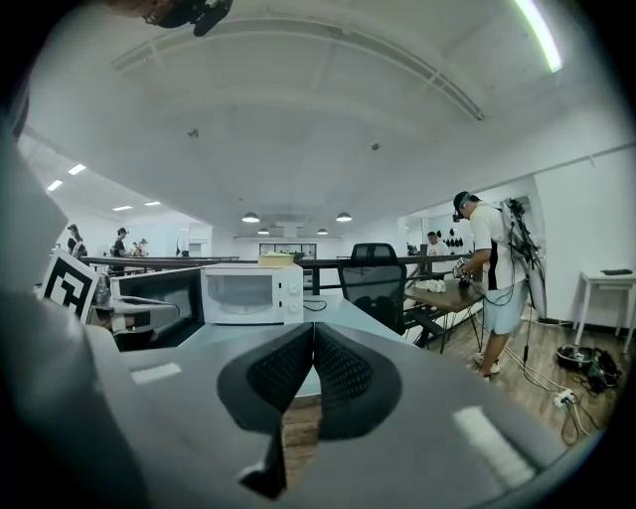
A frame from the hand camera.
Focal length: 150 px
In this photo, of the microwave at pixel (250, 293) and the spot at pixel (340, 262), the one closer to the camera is the microwave at pixel (250, 293).
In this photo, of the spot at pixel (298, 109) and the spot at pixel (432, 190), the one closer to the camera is the spot at pixel (298, 109).
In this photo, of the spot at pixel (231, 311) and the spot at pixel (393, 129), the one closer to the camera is the spot at pixel (231, 311).
